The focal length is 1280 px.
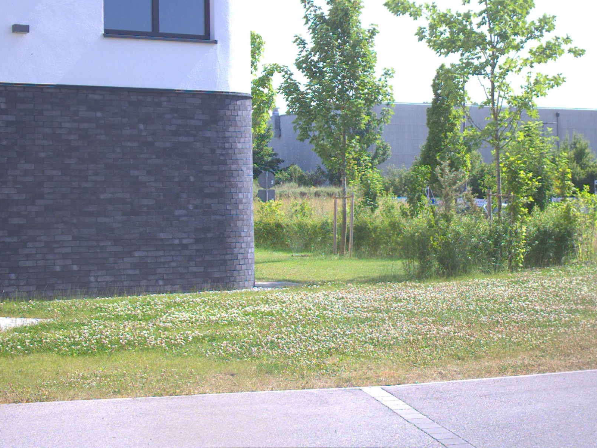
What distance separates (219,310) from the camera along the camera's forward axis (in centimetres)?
1479

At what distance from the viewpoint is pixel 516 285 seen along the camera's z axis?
57.5 feet

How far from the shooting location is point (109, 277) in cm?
1763

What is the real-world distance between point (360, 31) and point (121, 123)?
11.5 metres

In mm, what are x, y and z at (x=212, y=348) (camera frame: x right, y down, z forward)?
(-779, 1122, 11647)

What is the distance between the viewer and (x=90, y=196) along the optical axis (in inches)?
689

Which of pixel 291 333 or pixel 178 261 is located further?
pixel 178 261

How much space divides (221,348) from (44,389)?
2.59m

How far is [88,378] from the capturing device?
1011 centimetres

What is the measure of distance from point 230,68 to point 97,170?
257 cm

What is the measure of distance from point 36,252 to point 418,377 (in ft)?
27.3

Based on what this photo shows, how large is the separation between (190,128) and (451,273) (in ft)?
15.2

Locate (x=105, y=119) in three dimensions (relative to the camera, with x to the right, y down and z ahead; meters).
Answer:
(-2.65, -1.43, 17.58)

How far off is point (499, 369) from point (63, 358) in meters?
3.89

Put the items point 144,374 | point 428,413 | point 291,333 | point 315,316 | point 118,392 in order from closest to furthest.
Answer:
point 428,413
point 118,392
point 144,374
point 291,333
point 315,316

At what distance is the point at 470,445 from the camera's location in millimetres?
7687

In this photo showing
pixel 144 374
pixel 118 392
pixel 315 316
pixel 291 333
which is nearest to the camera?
pixel 118 392

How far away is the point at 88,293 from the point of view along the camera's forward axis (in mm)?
17356

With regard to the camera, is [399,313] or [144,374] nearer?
[144,374]

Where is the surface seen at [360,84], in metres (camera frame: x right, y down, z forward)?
(1.34, -3.01, 27.68)

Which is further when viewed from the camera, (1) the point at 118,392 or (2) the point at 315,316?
(2) the point at 315,316

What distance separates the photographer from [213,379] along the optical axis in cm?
1012

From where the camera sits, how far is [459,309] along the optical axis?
14271mm
